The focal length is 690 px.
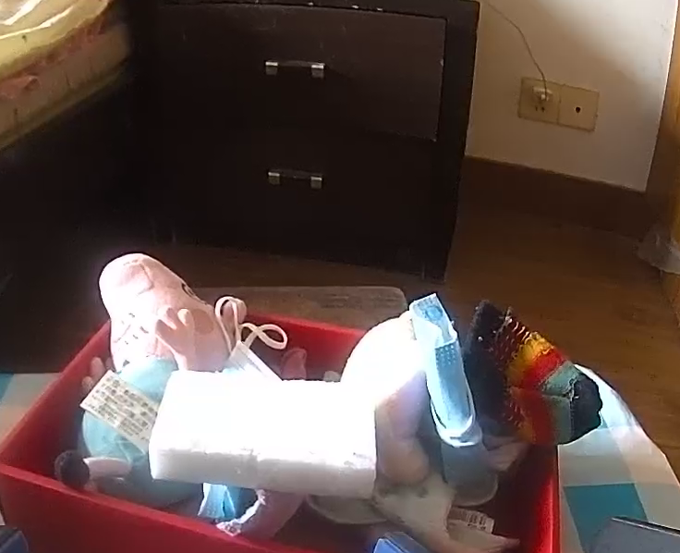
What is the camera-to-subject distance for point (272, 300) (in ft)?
1.983

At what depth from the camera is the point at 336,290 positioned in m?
0.627

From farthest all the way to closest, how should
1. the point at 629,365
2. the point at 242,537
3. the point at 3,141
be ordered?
the point at 629,365 > the point at 3,141 > the point at 242,537

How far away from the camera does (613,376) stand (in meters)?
0.972

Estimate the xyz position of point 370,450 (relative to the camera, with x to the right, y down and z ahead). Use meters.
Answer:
(0.014, 0.071, 0.280)

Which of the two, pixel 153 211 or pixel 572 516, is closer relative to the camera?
pixel 572 516

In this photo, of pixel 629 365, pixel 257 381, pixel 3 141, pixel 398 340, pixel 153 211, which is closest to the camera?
pixel 257 381

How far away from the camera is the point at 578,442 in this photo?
445mm

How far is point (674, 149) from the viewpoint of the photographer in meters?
1.223

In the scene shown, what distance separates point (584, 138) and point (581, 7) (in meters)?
0.273

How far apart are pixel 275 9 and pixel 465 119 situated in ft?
1.060

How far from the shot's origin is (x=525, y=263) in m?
1.256

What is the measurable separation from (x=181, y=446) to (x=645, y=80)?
133.2 centimetres

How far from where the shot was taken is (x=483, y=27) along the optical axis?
131.2cm

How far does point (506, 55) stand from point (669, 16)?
1.191 feet

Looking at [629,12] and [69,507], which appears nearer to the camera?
[69,507]

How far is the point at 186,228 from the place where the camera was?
1182 millimetres

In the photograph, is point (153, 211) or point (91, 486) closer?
point (91, 486)

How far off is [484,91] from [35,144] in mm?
910

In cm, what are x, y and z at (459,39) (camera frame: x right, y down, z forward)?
(18.3, -34.7, 96.4)

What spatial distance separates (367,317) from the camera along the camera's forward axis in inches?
23.19

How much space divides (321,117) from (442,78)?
196 millimetres

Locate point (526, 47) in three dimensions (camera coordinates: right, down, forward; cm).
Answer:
(38.6, -46.5, 131.5)
